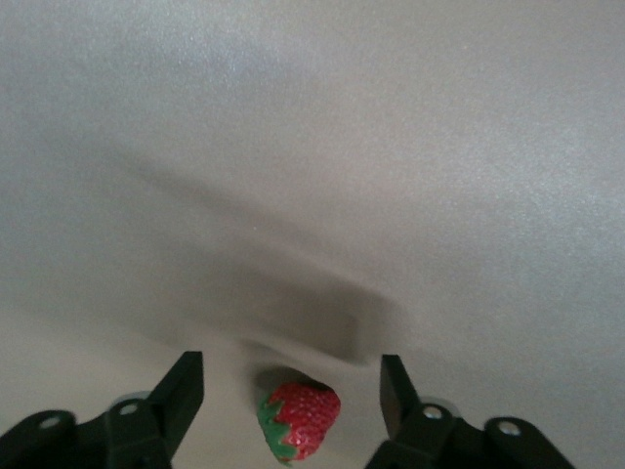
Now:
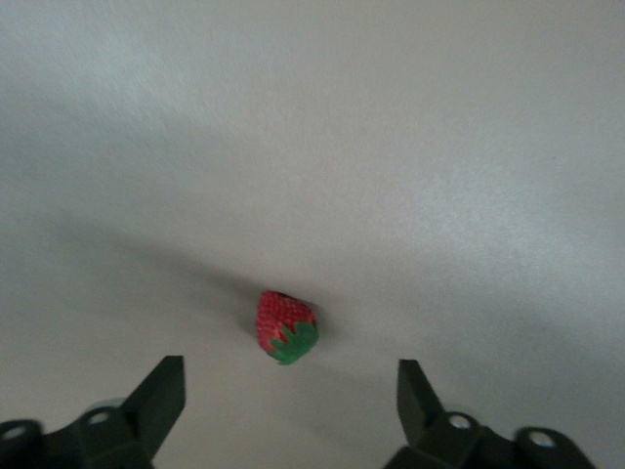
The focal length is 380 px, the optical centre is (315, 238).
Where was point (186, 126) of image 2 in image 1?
[343, 90]
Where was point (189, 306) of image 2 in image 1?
[330, 323]
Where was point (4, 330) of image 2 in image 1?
[113, 334]
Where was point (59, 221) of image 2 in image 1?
[174, 211]
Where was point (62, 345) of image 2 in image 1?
[175, 356]
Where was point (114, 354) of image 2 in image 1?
[235, 371]
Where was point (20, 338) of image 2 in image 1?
[129, 344]
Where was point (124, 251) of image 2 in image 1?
[252, 252]
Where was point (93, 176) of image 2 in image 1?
[217, 155]
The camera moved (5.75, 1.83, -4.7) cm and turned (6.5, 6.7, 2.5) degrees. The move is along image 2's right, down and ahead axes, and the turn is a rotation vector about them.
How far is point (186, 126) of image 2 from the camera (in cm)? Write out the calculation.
Same point in image 1: (343, 90)
Lens distortion: small
With the camera's turn undone = (343, 90) rotated by (-6.5, -6.7, -2.5) degrees = (293, 138)
Shift in x = 293 - 186 = 107 px
Pixels from centre = 293 - 315 = -22 px
Depth = (focal length × move right - pixels from centre × move ahead) / shift = (380 × 5.75 - (-22) × (-4.7)) / 107 = (2185 - 103.4) / 107 = 2081.6 / 107 = 19.5 cm
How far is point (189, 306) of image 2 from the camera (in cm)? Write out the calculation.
Same point in image 1: (330, 323)
Lens distortion: small
With the camera's turn undone = (330, 323) rotated by (-6.5, -6.7, -2.5) degrees = (290, 370)
Shift in x = 290 - 189 = 101 px
Pixels from centre = 290 - 315 = -25 px
Depth = (focal length × move right - pixels from centre × move ahead) / shift = (380 × 5.75 - (-25) × (-4.7)) / 101 = (2185 - 117.5) / 101 = 2067.5 / 101 = 20.5 cm
